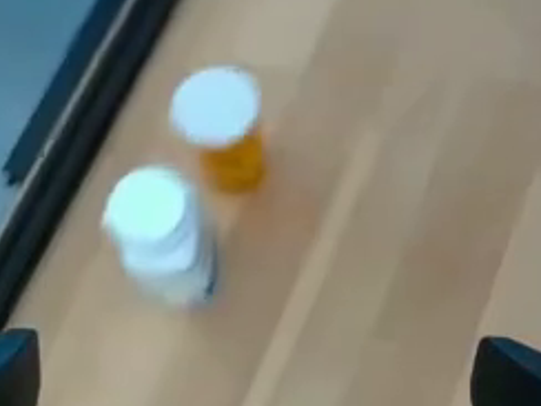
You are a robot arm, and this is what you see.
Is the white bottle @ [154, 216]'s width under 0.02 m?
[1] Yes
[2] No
[2] No
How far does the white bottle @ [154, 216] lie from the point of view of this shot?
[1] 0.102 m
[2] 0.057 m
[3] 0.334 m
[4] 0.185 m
[3] 0.334 m
